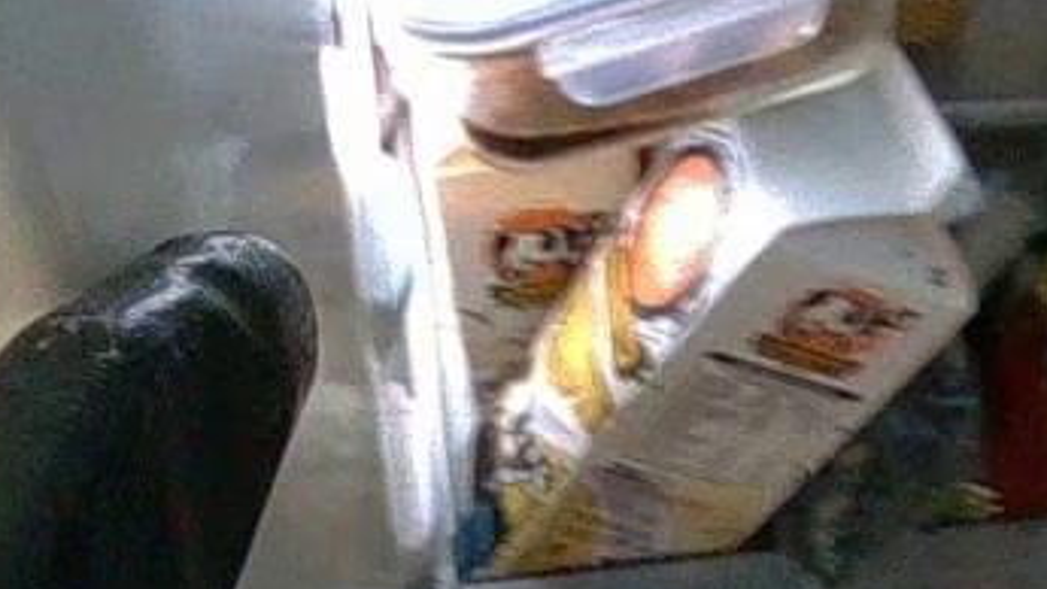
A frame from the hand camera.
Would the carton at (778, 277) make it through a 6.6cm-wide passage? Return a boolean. false
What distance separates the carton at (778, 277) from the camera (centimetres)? 30.8
